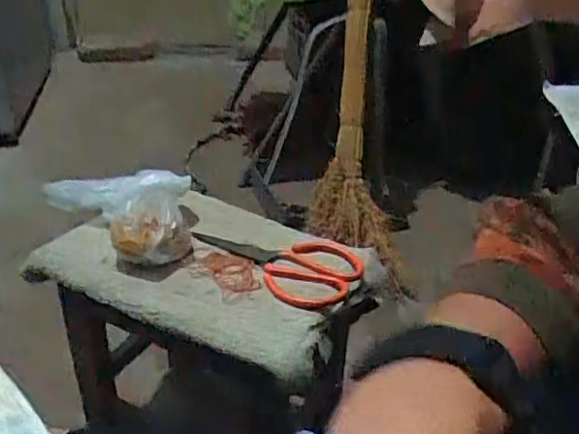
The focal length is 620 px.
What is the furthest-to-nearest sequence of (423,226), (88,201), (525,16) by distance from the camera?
1. (423,226)
2. (525,16)
3. (88,201)

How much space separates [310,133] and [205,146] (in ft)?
1.31

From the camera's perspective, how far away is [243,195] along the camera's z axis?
4.463 feet

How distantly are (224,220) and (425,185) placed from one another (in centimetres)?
61.8

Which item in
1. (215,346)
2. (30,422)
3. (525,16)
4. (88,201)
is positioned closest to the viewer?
(30,422)

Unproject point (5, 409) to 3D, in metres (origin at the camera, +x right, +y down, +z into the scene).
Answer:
(-0.199, 0.135, 0.445)

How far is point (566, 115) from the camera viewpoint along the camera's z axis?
3.345 feet

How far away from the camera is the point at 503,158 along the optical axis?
133.9cm

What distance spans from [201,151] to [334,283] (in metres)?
0.88

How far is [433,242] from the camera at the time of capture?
1.33 m

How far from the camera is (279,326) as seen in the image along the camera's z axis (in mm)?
601

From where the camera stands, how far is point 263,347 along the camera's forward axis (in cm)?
58.5

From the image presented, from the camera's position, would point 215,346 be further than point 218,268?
No

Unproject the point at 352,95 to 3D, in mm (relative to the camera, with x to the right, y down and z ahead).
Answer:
(95, -183, 932)

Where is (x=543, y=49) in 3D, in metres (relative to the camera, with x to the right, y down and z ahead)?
(0.437, -0.288, 1.052)

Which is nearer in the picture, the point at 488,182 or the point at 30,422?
the point at 30,422

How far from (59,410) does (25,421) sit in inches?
33.19

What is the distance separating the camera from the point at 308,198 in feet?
4.51

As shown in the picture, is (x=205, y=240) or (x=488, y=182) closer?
(x=205, y=240)

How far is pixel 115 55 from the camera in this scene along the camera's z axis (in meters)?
1.83

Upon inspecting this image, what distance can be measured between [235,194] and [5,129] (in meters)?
0.64

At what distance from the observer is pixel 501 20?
1063 mm

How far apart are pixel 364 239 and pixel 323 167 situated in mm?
214
